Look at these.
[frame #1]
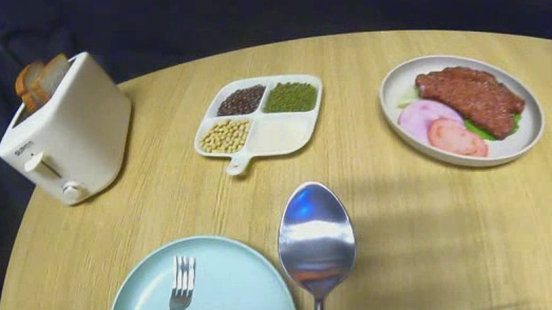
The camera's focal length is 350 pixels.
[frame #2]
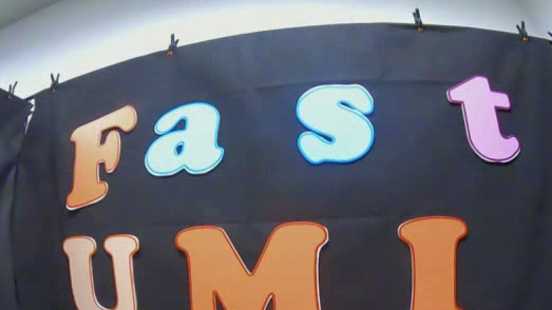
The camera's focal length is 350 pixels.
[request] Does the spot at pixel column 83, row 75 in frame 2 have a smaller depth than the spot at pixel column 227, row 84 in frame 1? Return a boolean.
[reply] False
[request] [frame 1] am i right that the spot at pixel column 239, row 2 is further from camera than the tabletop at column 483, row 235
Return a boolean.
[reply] True
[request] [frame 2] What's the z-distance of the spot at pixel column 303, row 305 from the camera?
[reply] 67.0 cm.
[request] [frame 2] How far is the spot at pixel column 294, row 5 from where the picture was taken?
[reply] 113.4 cm.
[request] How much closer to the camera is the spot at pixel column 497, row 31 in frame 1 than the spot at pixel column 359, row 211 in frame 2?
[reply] 18.1 cm.
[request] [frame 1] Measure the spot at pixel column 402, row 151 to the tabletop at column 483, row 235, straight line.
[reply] 14.1 cm.
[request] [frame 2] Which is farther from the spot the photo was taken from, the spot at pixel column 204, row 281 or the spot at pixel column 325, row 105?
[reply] The spot at pixel column 325, row 105.
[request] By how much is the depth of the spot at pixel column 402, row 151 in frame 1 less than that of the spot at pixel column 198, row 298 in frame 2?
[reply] 35.1 cm.
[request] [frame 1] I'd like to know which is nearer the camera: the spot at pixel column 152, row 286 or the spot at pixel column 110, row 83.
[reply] The spot at pixel column 152, row 286.
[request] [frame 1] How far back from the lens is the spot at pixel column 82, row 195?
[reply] 44.9 cm.
